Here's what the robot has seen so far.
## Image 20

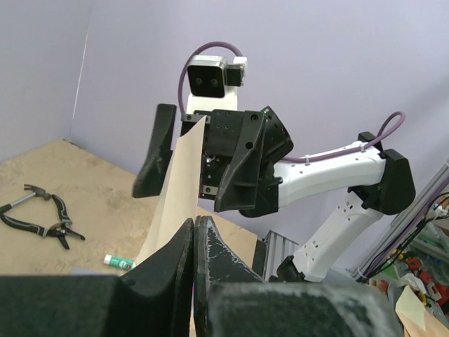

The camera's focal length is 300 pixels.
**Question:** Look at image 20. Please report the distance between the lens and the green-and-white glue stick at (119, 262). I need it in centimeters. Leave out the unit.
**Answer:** 63

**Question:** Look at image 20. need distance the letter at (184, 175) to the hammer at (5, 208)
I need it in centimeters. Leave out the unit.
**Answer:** 66

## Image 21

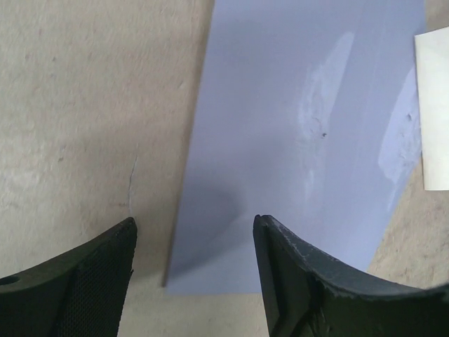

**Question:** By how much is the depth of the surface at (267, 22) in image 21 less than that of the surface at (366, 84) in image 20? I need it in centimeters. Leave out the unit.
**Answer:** 58

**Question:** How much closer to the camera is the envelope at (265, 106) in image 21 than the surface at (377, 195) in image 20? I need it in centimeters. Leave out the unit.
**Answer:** 35

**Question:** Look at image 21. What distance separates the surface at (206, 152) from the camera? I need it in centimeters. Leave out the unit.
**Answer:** 16

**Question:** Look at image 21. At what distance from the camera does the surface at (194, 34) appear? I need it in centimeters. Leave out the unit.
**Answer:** 15

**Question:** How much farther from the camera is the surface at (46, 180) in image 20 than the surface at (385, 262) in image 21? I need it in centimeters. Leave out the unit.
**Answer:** 55

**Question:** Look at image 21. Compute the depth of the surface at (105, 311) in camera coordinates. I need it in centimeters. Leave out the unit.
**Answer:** 10

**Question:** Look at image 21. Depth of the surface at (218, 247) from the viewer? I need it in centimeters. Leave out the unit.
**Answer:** 17

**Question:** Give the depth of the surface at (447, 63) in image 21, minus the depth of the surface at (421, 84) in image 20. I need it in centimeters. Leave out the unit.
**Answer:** -53

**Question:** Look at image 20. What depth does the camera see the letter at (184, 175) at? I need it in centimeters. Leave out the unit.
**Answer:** 15

